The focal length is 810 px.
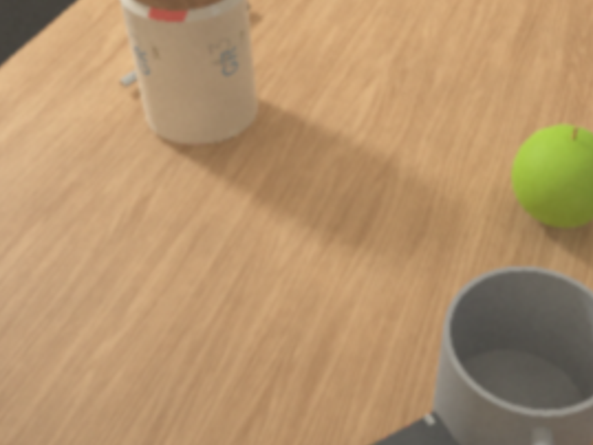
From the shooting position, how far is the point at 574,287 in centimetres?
41.4

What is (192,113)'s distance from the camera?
59.4 cm

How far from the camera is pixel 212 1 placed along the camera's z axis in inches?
21.29

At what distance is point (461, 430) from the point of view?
0.403 metres

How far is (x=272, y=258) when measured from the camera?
54.1cm

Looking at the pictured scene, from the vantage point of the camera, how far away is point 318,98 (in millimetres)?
660

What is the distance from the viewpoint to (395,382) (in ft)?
1.538

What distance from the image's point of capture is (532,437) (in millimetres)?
368

